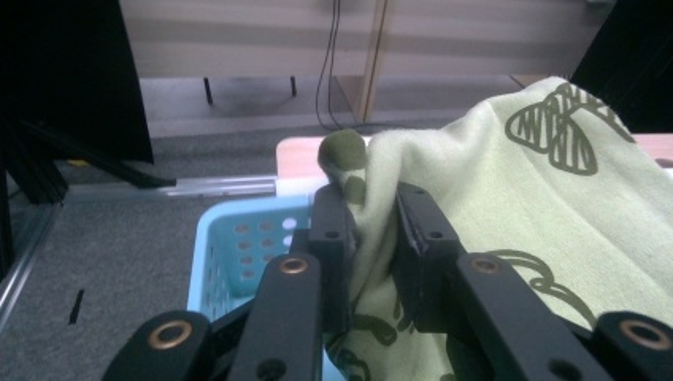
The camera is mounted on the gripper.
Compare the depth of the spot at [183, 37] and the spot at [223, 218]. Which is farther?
spot at [183, 37]
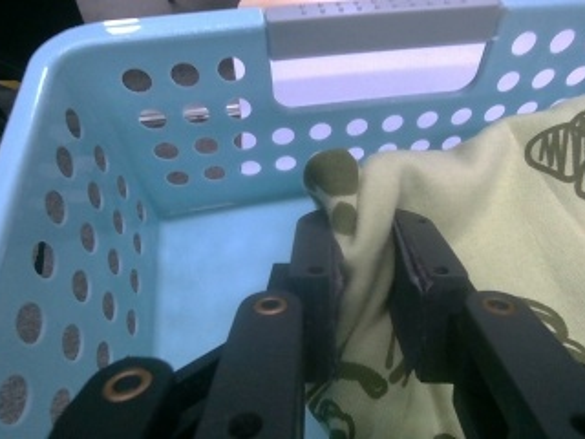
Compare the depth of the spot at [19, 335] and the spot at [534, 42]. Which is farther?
spot at [534, 42]
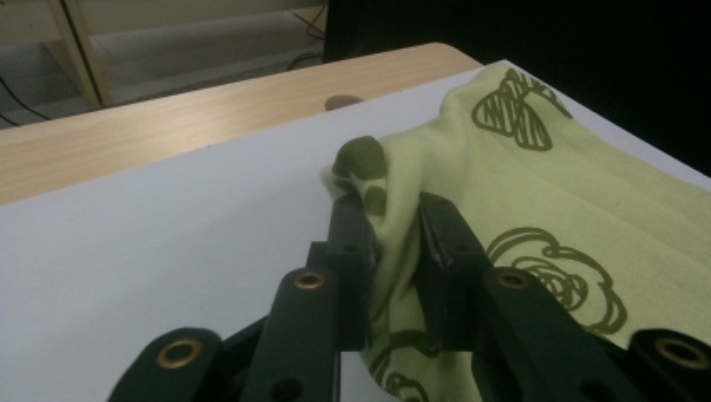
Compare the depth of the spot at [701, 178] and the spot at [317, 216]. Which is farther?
spot at [701, 178]
